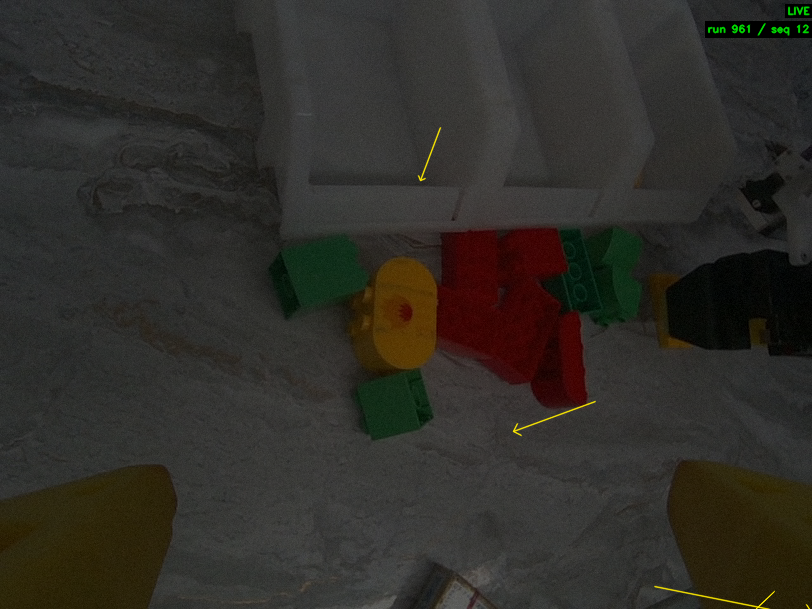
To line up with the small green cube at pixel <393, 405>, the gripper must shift left.
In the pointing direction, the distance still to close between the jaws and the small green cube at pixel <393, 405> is 0.15 meters.
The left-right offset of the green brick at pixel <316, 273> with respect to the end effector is 0.05 meters left.
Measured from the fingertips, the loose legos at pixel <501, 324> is 0.23 meters away.
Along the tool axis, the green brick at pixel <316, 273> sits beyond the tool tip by 0.17 meters.
